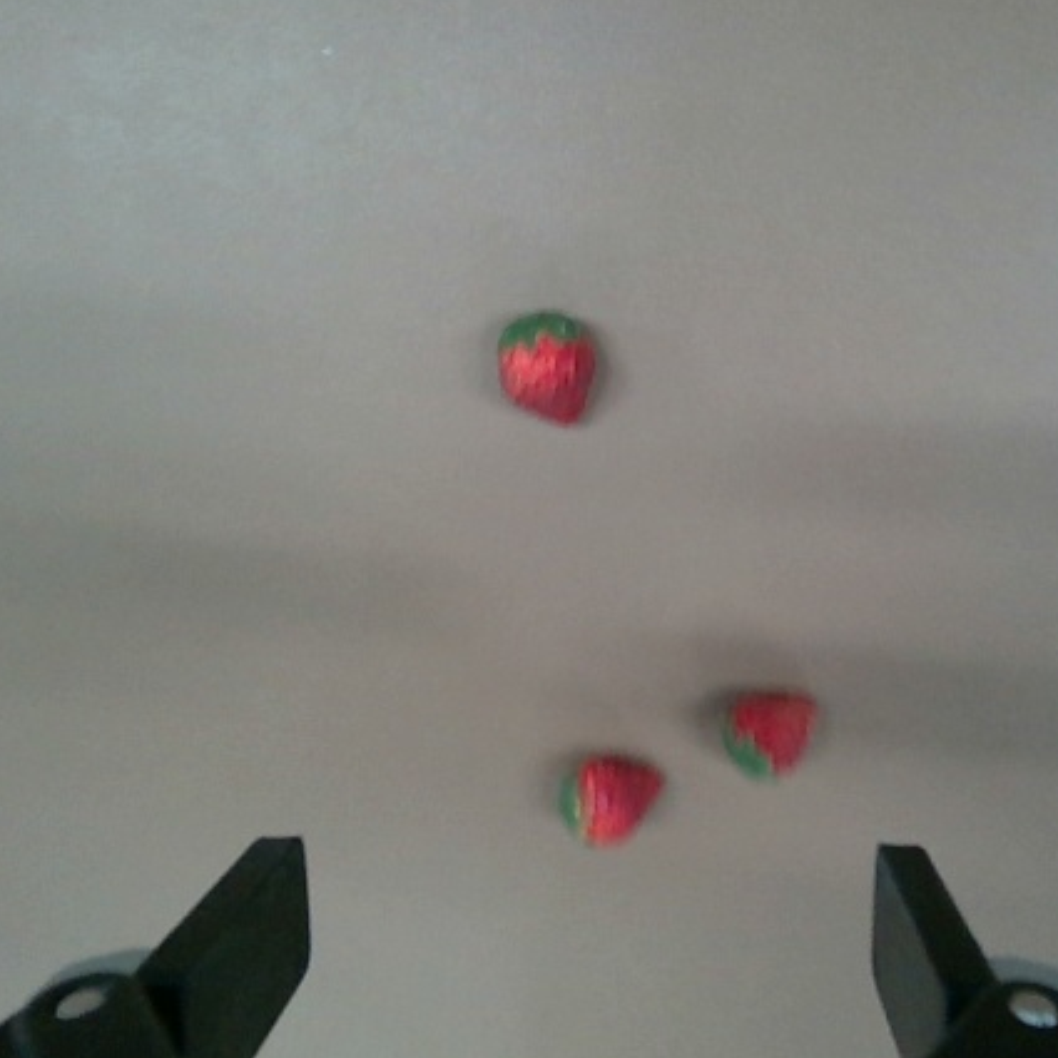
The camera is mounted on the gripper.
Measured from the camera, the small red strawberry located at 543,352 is 31.2 centimeters away.
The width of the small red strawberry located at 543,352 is 3.1 centimeters.
